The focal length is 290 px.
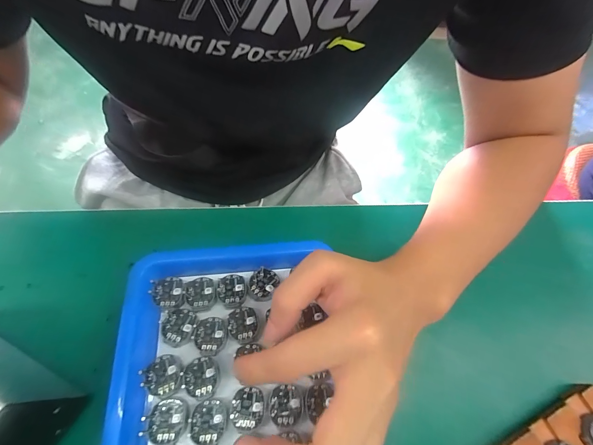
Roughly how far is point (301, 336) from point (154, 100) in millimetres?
239

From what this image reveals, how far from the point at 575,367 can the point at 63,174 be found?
1.481 m

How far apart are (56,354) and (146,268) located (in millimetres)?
100

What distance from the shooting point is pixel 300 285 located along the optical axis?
0.177 m

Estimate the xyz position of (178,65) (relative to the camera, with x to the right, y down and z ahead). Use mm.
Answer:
(-96, -128, 235)

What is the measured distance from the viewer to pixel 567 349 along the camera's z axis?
0.270 metres

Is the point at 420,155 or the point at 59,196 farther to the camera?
the point at 420,155

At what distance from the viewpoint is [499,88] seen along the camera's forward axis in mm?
268

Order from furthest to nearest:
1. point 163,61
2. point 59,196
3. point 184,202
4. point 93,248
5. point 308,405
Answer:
point 59,196
point 184,202
point 93,248
point 163,61
point 308,405

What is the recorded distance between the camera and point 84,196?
17.04 inches

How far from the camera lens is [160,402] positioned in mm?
203

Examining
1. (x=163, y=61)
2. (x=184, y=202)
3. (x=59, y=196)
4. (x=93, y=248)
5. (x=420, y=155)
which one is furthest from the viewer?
(x=420, y=155)

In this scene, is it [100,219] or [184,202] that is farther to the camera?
[184,202]

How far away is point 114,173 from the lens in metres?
0.395

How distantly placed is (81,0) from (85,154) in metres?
1.261

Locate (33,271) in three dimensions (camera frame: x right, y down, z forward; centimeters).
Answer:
(-23.0, 4.3, 25.1)

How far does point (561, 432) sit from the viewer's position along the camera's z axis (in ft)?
0.698

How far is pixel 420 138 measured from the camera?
1478 mm

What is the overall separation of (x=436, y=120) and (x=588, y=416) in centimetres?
157.8

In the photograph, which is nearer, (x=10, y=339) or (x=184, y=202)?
(x=10, y=339)

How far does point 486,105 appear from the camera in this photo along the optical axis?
276mm

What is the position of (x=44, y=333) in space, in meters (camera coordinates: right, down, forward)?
(-0.206, 0.091, 0.234)
